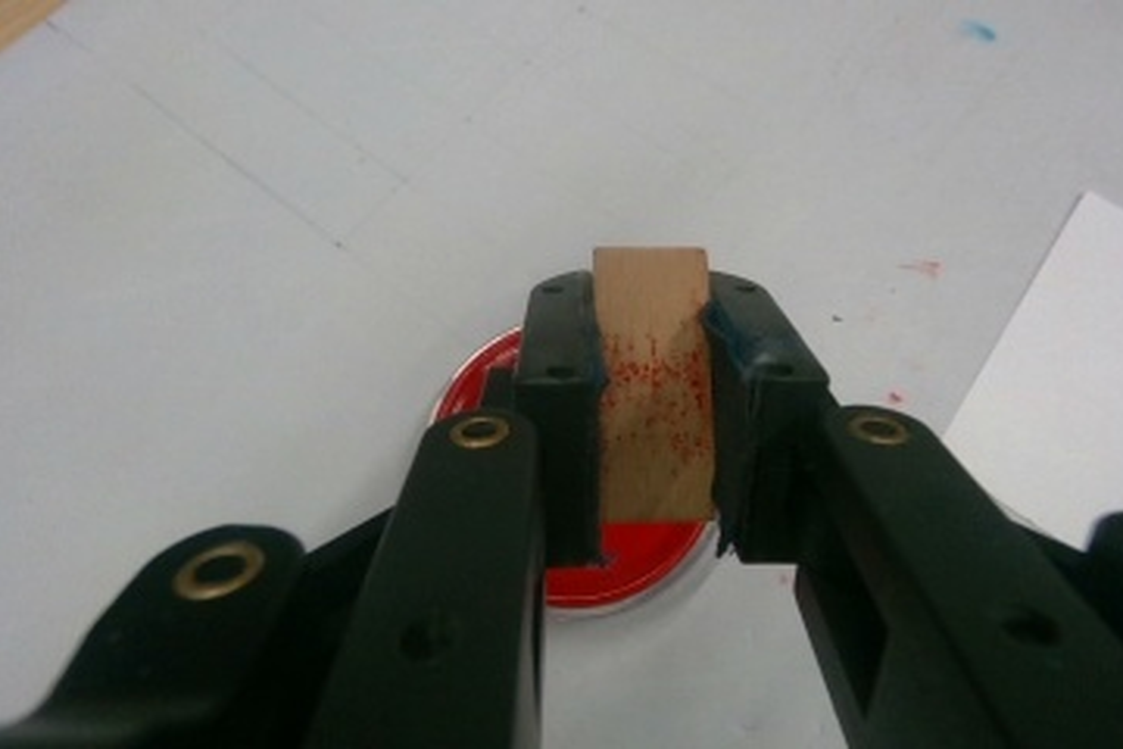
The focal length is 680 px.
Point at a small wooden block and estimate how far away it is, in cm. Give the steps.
Location: (650, 282)
Opposite edges: (650, 249), (658, 521)
Size in the image = sqrt((658 - 650)**2 + (521 - 249)**2) = 272 px
Actual size ~ 4.3 cm
Distance = focal length * actual size / size in the image = 680 * 4.3 / 272 = 10.8 cm
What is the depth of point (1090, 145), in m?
0.214
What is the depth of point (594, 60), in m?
0.229
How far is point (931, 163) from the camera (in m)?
0.213
